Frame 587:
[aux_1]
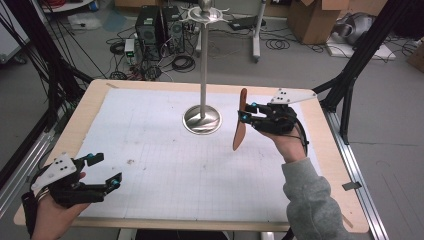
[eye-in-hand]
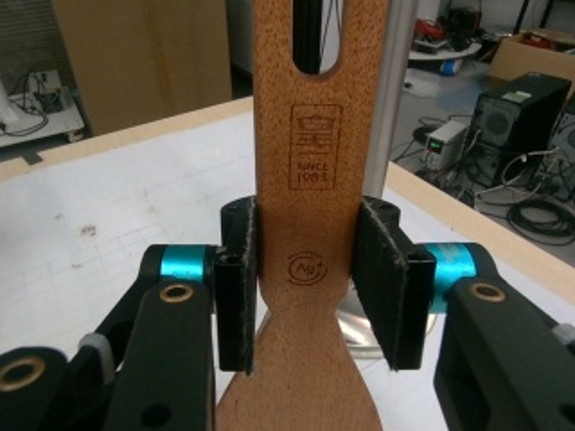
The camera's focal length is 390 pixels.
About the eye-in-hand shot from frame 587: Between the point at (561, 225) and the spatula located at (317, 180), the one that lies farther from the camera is the point at (561, 225).
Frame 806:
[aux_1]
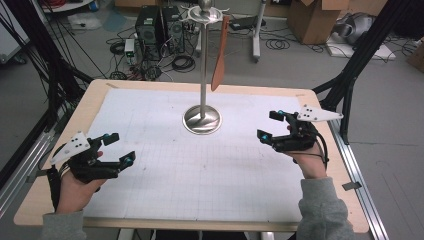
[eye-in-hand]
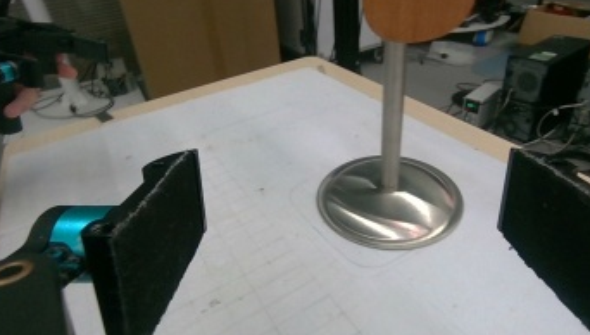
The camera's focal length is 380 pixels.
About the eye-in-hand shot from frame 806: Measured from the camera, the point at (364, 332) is 270 mm away.
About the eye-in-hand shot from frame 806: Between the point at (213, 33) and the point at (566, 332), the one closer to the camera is the point at (566, 332).
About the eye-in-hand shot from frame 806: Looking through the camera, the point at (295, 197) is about 404 mm away.
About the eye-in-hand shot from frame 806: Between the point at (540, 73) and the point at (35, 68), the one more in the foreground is the point at (35, 68).
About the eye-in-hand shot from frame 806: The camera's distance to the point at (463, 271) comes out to 302 mm.
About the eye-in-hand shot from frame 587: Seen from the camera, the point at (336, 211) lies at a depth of 92 mm.
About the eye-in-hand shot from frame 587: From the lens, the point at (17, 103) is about 2031 mm away.
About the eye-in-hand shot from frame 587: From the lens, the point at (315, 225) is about 93 mm away.
